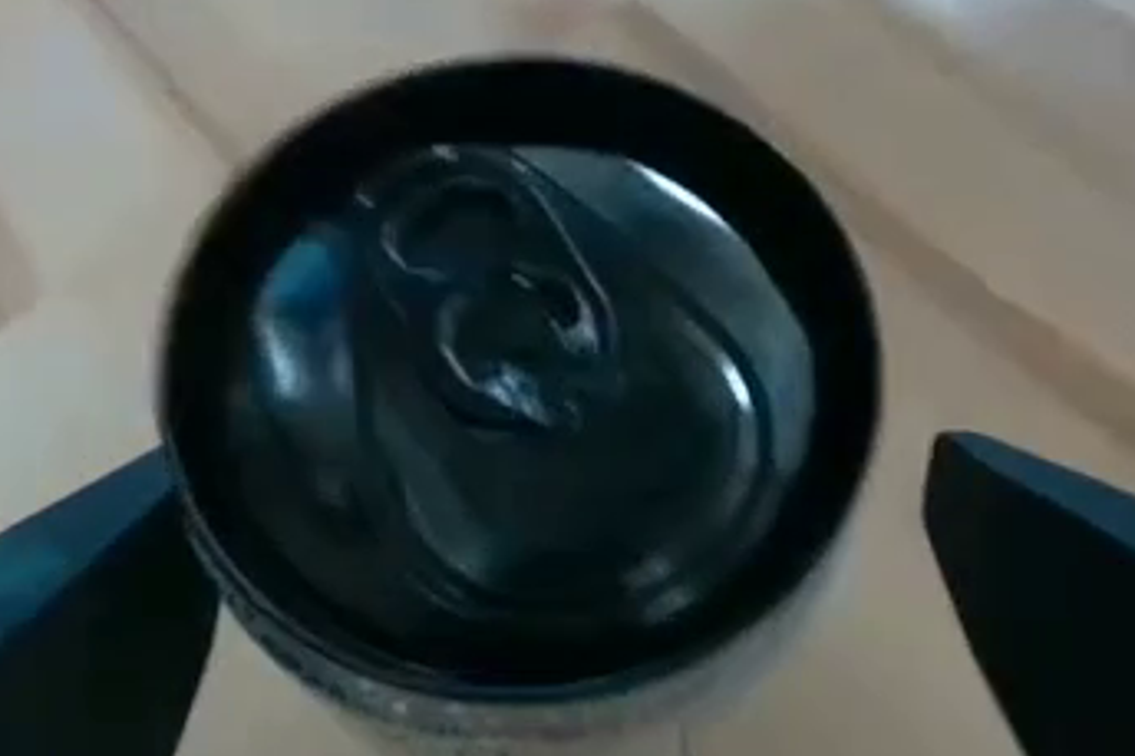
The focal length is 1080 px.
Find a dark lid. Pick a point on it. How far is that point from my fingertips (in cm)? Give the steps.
Where the fingertips would meet: pixel (610, 494), depth ~ 10.9 cm
Dark lid: pixel (522, 384), depth ~ 7.6 cm
Ahead = object depth - fingertip depth = 7.6 - 10.9 = -3.3 cm
Right of the fingertips ~ -0.9 cm
Down from the fingertips ~ -1.3 cm
Total distance = sqrt(ahead**2 + right**2 + down**2) = sqrt((-3.3)**2 + (-0.9)**2 + (-1.3)**2) = 3.7 cm
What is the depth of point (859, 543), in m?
0.23
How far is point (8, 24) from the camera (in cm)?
31.4
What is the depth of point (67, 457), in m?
0.25
